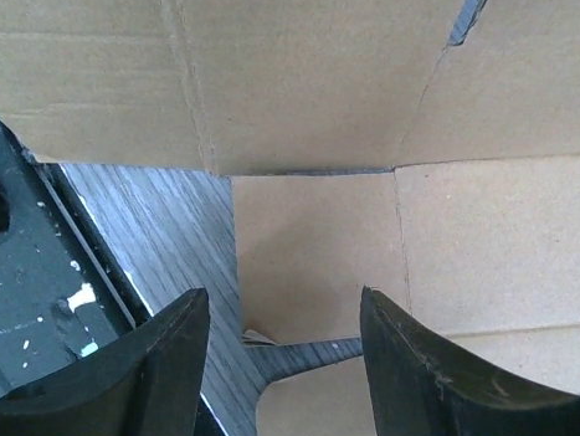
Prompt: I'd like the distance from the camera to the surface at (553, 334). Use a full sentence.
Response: From where the picture was taken, the surface at (553, 334) is about 169 millimeters away.

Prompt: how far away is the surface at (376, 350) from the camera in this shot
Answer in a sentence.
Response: The distance from the camera to the surface at (376, 350) comes out to 118 millimeters.

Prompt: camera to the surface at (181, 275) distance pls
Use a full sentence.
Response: Measured from the camera, the surface at (181, 275) is 165 millimeters away.

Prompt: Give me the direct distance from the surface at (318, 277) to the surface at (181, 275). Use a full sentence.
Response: A straight line from the surface at (318, 277) to the surface at (181, 275) would be 46 millimeters long.

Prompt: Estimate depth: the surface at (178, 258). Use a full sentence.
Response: Looking through the camera, the surface at (178, 258) is about 165 millimeters away.

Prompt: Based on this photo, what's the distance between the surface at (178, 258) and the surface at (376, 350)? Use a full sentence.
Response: As the crow flies, the surface at (178, 258) to the surface at (376, 350) is 78 millimeters.

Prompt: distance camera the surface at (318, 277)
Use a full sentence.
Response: The surface at (318, 277) lies at roughly 167 millimeters from the camera.

